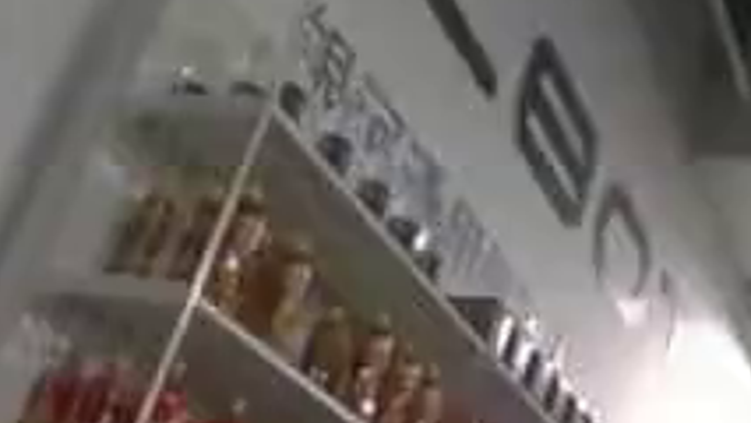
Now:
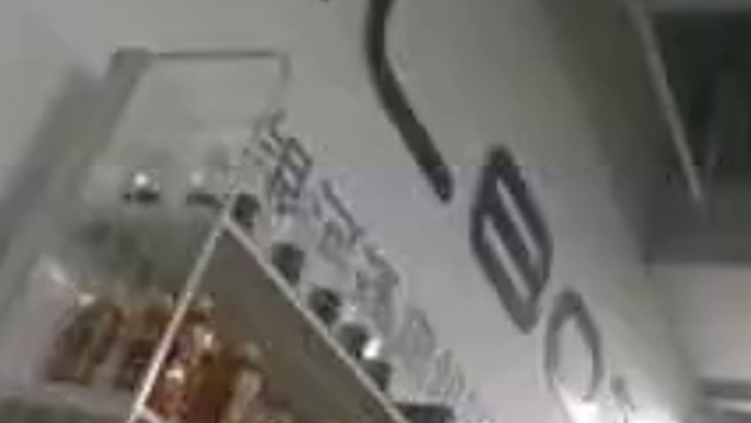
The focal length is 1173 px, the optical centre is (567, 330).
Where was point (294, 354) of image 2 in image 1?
[345, 245]
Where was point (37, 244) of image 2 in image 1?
[88, 136]
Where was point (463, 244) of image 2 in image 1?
[508, 138]
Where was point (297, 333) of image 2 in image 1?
[349, 224]
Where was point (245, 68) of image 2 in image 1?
out of view
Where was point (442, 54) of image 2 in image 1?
out of view
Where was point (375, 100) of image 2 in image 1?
out of view
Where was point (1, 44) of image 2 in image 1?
out of view
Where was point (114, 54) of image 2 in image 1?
out of view
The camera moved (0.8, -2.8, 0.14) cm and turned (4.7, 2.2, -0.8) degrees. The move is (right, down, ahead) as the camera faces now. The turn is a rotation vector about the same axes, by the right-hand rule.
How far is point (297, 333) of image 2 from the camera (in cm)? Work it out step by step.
Same point in image 1: (349, 224)
Lens distortion: small
With the camera's turn undone = (349, 224) rotated by (-4.7, -2.2, 0.8) degrees = (304, 317)
Parallax in y = 317 - 333 = -16 px
Pixels from centre = 317 - 330 = -13 px
Depth = (focal length * move down - pixels from centre * move ahead) / parallax = (1173 * (-2.8) - (-13) * 0.14) / (-16) = (-3284.4 - (-1.82)) / (-16) = -3282.58 / (-16) = 205.2 cm
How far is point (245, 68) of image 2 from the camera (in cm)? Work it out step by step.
Same point in image 1: out of view, so can't triangulate
Depth by eye ≈ 198.3 cm
